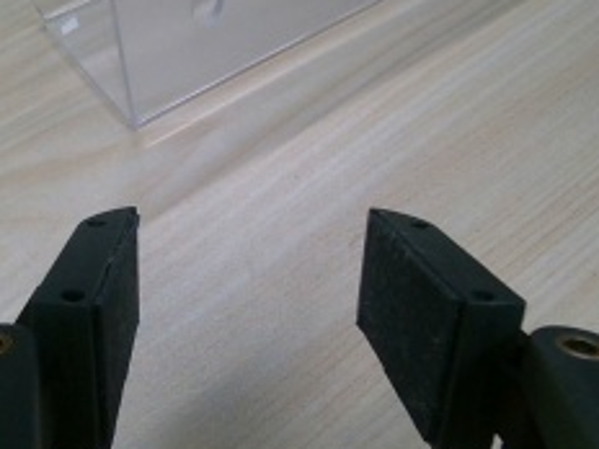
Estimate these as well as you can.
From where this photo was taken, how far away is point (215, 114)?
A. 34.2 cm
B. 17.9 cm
B.

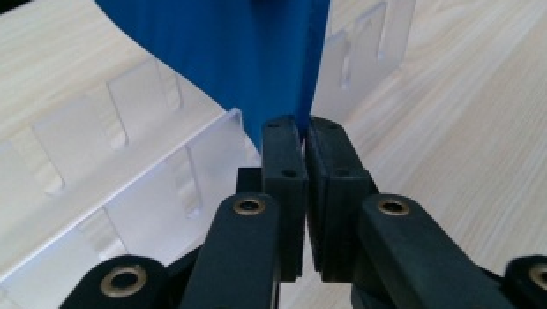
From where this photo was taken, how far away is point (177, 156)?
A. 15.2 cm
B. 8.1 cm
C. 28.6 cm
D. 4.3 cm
A.

